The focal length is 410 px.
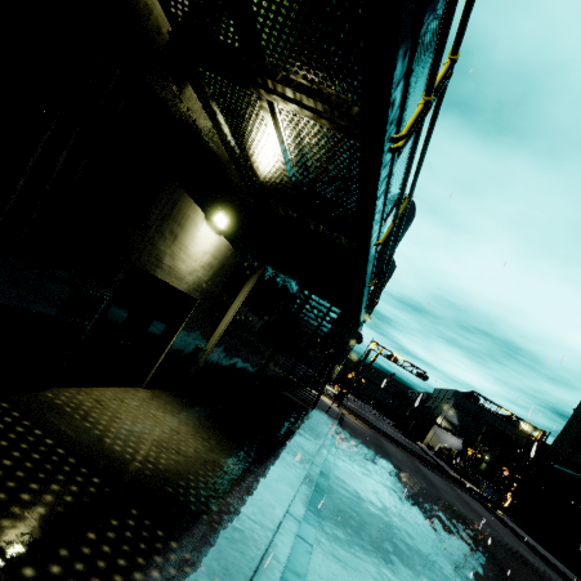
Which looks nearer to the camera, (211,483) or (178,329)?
(211,483)

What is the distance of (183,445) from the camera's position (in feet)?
24.4

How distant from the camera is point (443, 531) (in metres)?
15.6

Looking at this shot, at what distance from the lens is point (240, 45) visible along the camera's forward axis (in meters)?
4.55

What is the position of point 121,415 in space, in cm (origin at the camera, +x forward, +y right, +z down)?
(704, -301, 224)

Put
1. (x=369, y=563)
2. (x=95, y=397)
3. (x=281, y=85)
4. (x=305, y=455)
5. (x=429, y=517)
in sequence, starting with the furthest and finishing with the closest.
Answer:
(x=429, y=517) > (x=305, y=455) > (x=369, y=563) > (x=95, y=397) > (x=281, y=85)

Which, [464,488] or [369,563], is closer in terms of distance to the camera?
[369,563]

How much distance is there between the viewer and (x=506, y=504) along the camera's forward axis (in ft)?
125

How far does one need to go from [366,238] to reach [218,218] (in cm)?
314

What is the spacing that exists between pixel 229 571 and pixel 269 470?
14.9 ft

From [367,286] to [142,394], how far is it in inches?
228

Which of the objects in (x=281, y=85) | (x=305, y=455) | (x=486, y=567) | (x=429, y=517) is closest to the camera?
(x=281, y=85)

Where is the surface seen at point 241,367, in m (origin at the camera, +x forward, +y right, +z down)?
(15.85, -1.95, 3.08)

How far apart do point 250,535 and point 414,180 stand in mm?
5890

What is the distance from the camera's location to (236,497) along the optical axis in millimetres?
6608

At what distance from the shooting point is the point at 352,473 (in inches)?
620

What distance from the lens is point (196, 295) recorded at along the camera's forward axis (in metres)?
9.21

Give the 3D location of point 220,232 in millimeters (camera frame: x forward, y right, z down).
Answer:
(8749, -1484, -1176)

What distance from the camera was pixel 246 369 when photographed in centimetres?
1667

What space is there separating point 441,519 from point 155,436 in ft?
52.3

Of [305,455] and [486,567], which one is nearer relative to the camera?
[305,455]

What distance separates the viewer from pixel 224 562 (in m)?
4.68

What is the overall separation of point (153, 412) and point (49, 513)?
442cm
